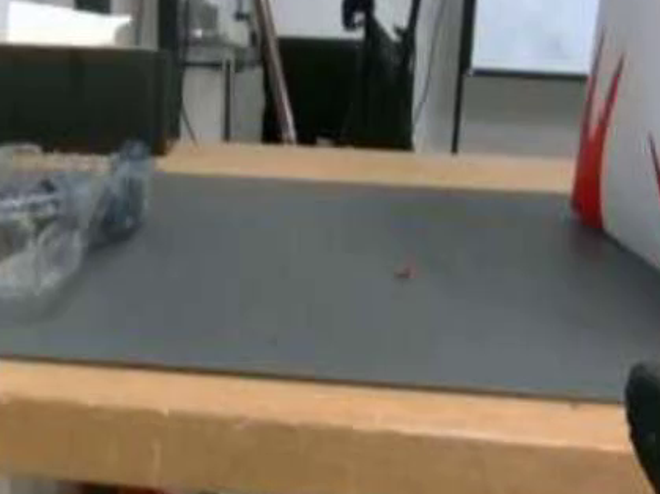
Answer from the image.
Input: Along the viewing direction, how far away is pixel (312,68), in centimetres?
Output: 284 cm
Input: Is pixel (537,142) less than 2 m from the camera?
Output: no
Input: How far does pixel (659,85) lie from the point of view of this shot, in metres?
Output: 0.40 m
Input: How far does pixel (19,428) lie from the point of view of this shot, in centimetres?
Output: 24 cm
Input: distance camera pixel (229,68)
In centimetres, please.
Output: 194 cm
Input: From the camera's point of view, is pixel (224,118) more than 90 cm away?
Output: yes
